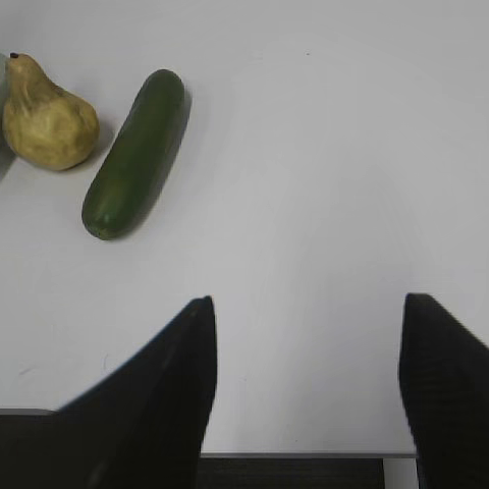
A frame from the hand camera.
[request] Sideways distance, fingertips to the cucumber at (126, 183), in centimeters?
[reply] It comes to 13.3 centimeters left.
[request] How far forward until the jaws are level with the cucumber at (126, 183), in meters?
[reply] Around 0.261 meters forward.
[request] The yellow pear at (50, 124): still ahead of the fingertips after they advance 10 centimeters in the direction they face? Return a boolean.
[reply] true
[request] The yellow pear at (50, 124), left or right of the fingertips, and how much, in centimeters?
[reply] 19.4 centimeters left, more or less.
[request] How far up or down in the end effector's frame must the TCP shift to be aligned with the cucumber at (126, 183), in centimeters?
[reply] It's 5.4 centimeters down in the gripper's frame.
